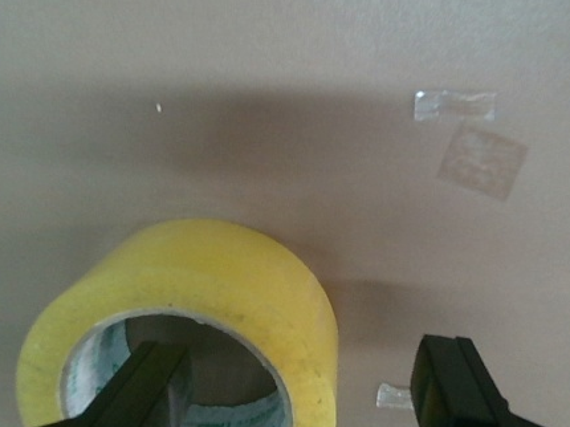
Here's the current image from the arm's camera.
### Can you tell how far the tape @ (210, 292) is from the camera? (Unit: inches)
6.4

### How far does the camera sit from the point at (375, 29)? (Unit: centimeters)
18.3

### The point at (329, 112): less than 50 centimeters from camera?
yes

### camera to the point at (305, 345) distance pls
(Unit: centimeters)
16.8

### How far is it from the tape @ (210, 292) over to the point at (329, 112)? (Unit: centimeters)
8.1

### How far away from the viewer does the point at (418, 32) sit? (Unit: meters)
0.182

